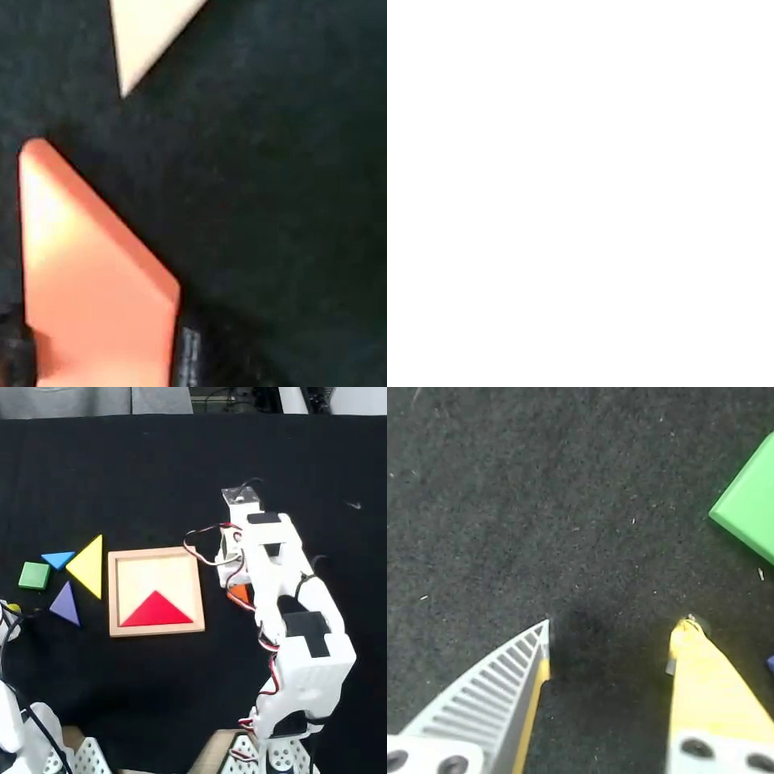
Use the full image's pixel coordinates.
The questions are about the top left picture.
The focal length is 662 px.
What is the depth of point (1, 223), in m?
0.11
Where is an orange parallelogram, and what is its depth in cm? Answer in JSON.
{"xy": [97, 267], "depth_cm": 10.7}
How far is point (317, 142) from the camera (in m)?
0.10
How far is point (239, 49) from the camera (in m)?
0.10
